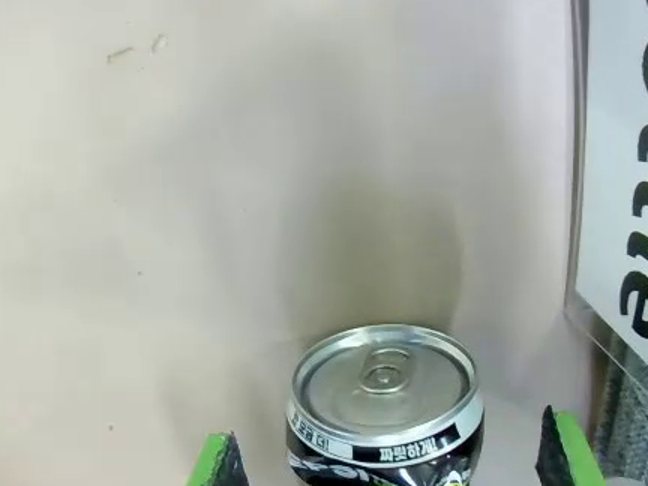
I want the depth gap: how far behind the spot at (623, 332) is the spot at (48, 182)? Roughly is fine. The offset in depth of the spot at (48, 182) relative to the spot at (623, 332) is 4 centimeters.
How far is the spot at (381, 348) from where the picture was taken? Roughly is fine. The spot at (381, 348) sits 17 centimeters from the camera.
How far is the black can at (384, 426) from where the picture was taken? Roughly is fine. In this image, the depth of the black can at (384, 426) is roughly 13 centimeters.
Give the depth of the spot at (542, 464) relative to the camera. Roughly is fine. From the lens, the spot at (542, 464) is about 13 centimeters away.
